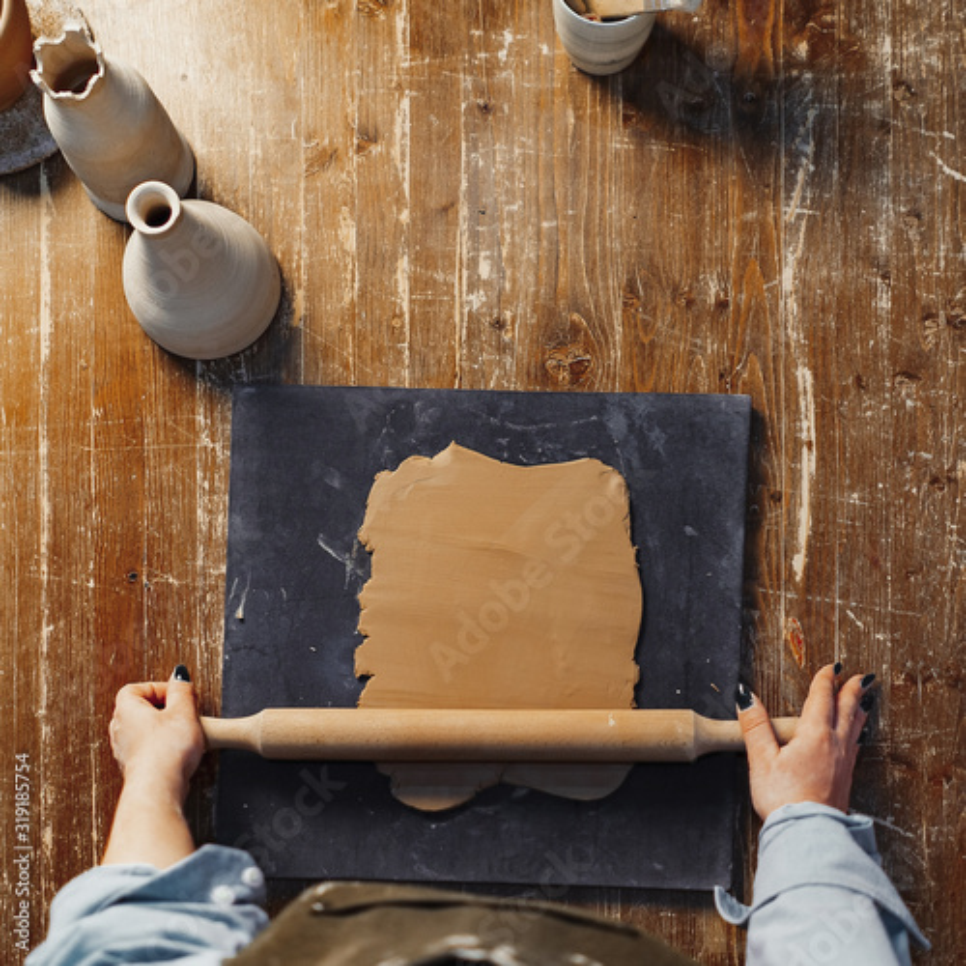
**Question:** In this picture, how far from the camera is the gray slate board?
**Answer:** Estimated at 37.9 in.

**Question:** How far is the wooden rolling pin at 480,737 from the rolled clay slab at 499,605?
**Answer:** roughly 3.7 in

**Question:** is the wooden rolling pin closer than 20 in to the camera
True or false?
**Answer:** false

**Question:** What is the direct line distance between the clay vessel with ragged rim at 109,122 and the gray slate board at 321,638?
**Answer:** Roughly 14.8 in in a straight line.

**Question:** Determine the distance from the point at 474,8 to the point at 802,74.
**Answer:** It's about 9.5 in.

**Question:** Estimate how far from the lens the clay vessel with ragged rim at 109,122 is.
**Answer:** It's roughly 35.0 in from the lens.

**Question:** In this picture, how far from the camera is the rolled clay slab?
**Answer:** That's 37.4 in.

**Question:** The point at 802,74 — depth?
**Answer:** About 38.7 in from the camera.

